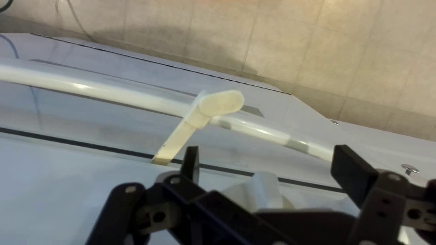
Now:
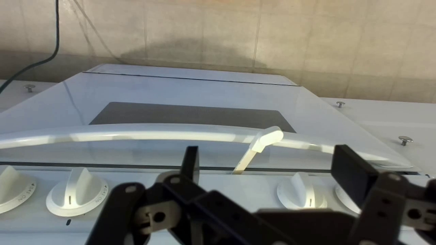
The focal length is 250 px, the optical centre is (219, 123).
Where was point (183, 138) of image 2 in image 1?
[78, 90]
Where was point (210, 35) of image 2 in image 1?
[198, 27]
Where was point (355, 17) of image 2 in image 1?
[358, 35]
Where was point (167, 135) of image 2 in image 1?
[48, 79]
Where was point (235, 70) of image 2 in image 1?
[221, 71]
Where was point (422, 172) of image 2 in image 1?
out of view
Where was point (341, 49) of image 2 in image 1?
[339, 68]
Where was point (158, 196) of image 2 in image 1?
on the gripper
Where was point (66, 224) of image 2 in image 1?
out of view
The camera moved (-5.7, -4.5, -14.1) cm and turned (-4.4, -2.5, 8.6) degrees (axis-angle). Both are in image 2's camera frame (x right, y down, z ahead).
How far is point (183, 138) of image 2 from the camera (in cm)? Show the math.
In image 1: (78, 90)
Lens distortion: small
Corrected for the turn = (78, 90) rotated by (4.4, 2.5, -8.6) degrees = (86, 92)
Disparity in x = 86 − 183 = -97 px
Pixels from centre = 86 − 219 = -133 px
Depth = (focal length × move right − pixels from centre × move ahead) ÷ disparity = (250 × (-5.7) − (-133) × (-14.1)) ÷ (-97) = (-1425 − 1875.3) ÷ (-97) = -3300.3 ÷ (-97) = 34.0 cm
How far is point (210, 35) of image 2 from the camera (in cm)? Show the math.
In image 1: (198, 27)
Lens distortion: small
Corrected for the turn = (198, 27) rotated by (4.4, 2.5, -8.6) degrees = (192, 8)
Disparity in y = 8 − 35 = -27 px
Pixels from centre = 8 − 123 = -115 px
Depth = (focal length × move down − pixels from centre × move ahead) ÷ disparity = (250 × (-4.5) − (-115) × (-14.1)) ÷ (-27) = (-1125 − 1621.5) ÷ (-27) = -2746.5 ÷ (-27) = 101.7 cm
